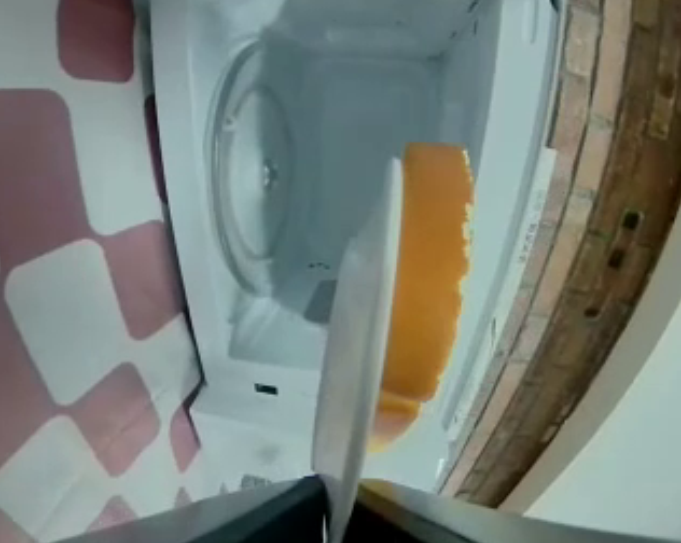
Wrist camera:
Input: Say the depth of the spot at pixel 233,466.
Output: I'd estimate 28.7 centimeters.
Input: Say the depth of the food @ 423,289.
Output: I'd estimate 8.8 centimeters.
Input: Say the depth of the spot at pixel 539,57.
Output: I'd estimate 14.5 centimeters.
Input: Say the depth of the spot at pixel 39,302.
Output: I'd estimate 13.2 centimeters.
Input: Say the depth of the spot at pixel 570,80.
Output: I'd estimate 42.6 centimeters.
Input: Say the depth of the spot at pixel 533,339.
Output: I'd estimate 61.4 centimeters.
